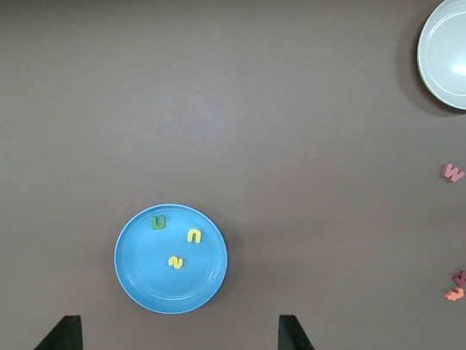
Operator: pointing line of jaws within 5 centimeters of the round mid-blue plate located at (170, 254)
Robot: no
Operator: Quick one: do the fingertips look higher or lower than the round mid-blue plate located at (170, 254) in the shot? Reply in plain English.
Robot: In the shot, the fingertips appear lower than the round mid-blue plate located at (170, 254).
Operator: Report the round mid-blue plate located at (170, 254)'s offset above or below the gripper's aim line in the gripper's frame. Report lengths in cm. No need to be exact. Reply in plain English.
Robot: For the arm to point straight at the round mid-blue plate located at (170, 254), its up/down shift in the tool frame is 8 centimeters down.
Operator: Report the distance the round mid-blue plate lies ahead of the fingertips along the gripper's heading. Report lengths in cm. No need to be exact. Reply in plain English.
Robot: The forward offset of the round mid-blue plate from the gripper's fingertips along the approach axis is 43 centimeters.
